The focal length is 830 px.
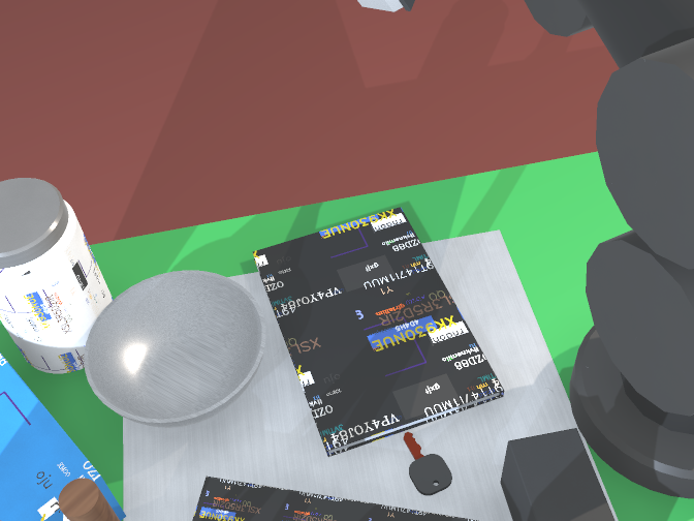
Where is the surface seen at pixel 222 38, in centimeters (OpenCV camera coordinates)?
(-30.1, -53.6, 200.3)

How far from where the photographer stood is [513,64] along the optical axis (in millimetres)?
1868

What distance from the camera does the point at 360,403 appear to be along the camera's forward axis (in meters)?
0.607

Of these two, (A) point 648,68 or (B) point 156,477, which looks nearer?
(A) point 648,68

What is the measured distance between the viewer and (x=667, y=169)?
413mm

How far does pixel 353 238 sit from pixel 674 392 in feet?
1.009

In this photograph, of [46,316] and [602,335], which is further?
[46,316]

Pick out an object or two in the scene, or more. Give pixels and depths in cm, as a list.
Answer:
- book (373,331): 64.8 cm
- key (427,469): 57.8 cm

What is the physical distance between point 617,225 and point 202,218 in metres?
1.039

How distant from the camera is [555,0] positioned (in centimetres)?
70.3

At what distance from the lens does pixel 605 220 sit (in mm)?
721

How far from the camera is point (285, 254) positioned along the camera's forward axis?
703mm

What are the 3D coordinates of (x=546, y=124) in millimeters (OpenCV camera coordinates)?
(413, -281, 1734)

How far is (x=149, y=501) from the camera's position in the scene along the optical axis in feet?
1.893

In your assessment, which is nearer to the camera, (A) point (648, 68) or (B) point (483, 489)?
(A) point (648, 68)

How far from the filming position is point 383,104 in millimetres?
1807

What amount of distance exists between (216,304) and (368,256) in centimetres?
13.4

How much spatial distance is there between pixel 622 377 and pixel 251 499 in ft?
0.870
